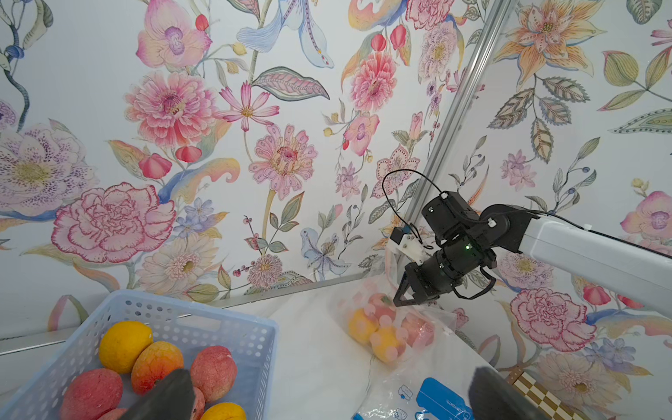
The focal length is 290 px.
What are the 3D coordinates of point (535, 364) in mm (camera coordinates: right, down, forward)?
(482, 351, 692)

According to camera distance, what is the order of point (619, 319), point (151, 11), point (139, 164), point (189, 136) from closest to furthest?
point (151, 11), point (139, 164), point (189, 136), point (619, 319)

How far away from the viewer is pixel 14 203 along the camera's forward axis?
1.207 feet

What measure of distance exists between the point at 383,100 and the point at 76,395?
70.4cm

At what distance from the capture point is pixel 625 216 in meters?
0.590

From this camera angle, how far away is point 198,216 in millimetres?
534

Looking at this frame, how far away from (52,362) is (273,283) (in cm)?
43.6

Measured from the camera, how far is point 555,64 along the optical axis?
2.254 ft

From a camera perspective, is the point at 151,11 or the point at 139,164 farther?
the point at 139,164

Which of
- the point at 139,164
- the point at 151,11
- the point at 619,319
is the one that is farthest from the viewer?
the point at 619,319

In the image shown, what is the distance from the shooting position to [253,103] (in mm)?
514

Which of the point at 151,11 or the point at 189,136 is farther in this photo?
the point at 189,136

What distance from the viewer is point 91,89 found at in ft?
1.232

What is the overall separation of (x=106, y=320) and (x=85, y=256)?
0.343 ft

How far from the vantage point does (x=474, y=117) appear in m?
0.823

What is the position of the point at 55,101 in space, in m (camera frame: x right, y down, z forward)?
(-0.347, -0.124, 0.358)

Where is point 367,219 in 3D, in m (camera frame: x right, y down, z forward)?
(0.091, 0.028, 0.849)

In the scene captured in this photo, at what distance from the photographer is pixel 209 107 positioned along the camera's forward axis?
473mm

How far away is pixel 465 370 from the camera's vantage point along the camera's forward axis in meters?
0.650

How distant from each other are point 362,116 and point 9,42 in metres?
0.553

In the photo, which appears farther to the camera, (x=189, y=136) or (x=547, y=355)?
(x=547, y=355)

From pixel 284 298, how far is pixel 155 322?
0.276 meters

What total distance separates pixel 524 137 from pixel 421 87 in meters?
0.278
